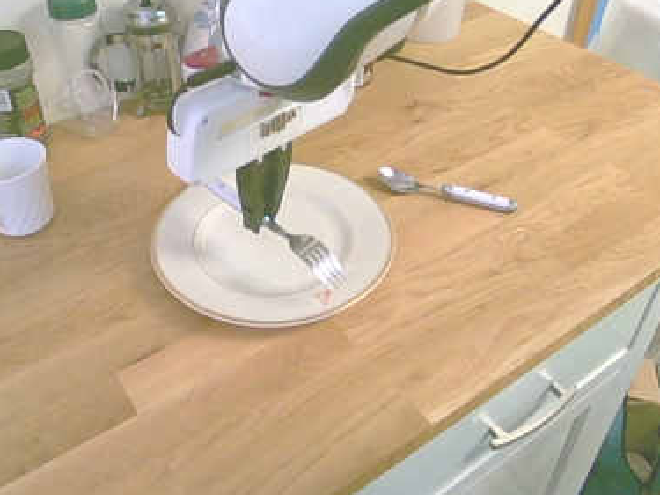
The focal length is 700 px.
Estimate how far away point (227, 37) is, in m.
0.426
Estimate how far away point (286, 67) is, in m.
0.409
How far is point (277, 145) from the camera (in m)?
0.623
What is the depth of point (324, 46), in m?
0.393
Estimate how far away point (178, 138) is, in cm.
55.2
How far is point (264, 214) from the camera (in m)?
0.672
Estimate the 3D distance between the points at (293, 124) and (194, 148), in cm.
11.2
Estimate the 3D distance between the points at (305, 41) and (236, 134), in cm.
19.3
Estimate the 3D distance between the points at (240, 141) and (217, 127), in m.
0.031
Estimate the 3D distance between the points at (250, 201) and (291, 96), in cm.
24.7
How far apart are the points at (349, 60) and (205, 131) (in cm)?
18.0
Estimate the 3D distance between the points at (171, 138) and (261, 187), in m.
0.120
